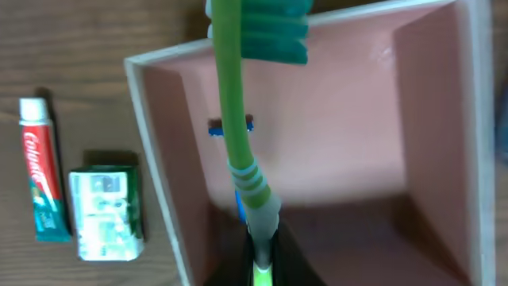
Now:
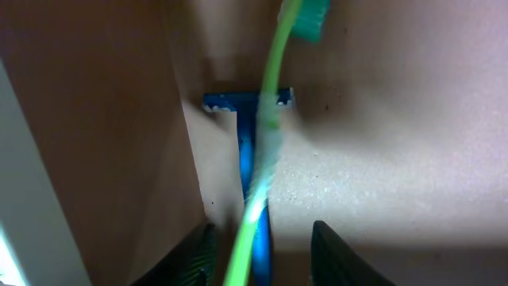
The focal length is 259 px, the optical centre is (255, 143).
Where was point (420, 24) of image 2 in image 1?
[310, 90]
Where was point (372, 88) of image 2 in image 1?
[293, 121]
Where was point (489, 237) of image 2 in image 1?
[368, 196]
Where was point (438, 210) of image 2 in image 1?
[339, 183]
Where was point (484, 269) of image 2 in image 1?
[370, 215]
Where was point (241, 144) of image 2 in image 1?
[229, 156]
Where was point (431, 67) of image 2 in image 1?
[319, 109]
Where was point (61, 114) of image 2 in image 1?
[162, 143]
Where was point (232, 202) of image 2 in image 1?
[226, 192]
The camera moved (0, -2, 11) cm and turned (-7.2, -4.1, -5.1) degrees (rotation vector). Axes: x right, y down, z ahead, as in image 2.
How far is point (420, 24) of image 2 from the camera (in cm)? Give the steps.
Same point in image 1: (310, 90)
Lens distortion: small
Corrected for the turn = (310, 90) rotated by (7.2, 4.1, 5.1) degrees = (338, 60)
Shift in x = 338 - 420 = -82 px
Pixels from centre = 338 - 255 = 83 px
Depth = (focal length · move right - pixels from centre · move ahead) / shift = (259 · 0 - 83 · 11) / (-82) = (0 - 913) / (-82) = -913 / (-82) = 11.1 cm
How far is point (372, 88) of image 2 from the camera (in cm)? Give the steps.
Same point in image 1: (293, 121)
Lens distortion: small
Corrected for the turn = (293, 121) rotated by (7.2, 4.1, 5.1) degrees = (316, 92)
Shift in x = 316 - 372 = -56 px
Pixels from centre = 316 - 255 = 61 px
Depth = (focal length · move right - pixels from centre · move ahead) / shift = (259 · 0 - 61 · 11) / (-56) = (0 - 671) / (-56) = -671 / (-56) = 12.0 cm
